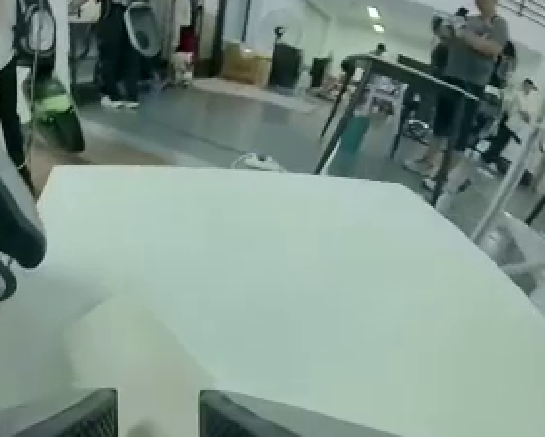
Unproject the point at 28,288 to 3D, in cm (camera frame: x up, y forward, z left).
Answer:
(-5.0, 15.9, 17.4)

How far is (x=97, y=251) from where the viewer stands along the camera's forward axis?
21.7 centimetres

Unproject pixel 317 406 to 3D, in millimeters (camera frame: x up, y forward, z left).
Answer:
(-115, 172, -35)

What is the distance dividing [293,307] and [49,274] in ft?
0.653

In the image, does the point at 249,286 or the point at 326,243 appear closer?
the point at 249,286

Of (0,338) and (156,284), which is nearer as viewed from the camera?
(0,338)

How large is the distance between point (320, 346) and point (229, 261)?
10.6cm

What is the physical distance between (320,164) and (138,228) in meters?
1.597

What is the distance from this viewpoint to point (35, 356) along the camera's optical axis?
0.124m

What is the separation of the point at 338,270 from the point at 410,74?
161.5 centimetres

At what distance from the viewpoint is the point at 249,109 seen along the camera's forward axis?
320.9 centimetres

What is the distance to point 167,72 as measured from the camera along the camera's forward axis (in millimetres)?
3319

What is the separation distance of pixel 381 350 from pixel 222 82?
4979 millimetres

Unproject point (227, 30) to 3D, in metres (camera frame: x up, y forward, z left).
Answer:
(3.324, 4.854, 0.574)

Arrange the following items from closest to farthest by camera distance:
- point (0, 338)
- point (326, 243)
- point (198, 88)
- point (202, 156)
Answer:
point (0, 338)
point (326, 243)
point (202, 156)
point (198, 88)

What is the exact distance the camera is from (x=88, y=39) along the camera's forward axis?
2.263m

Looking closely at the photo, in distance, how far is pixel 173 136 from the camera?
2.009 meters

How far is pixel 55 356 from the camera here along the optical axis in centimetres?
13.0

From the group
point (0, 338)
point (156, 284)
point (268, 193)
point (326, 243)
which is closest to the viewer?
point (0, 338)

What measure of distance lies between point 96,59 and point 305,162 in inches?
90.94

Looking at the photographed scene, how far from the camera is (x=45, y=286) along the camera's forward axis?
0.551 ft

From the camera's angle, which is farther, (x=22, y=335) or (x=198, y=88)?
(x=198, y=88)

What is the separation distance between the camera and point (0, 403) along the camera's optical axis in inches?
3.65
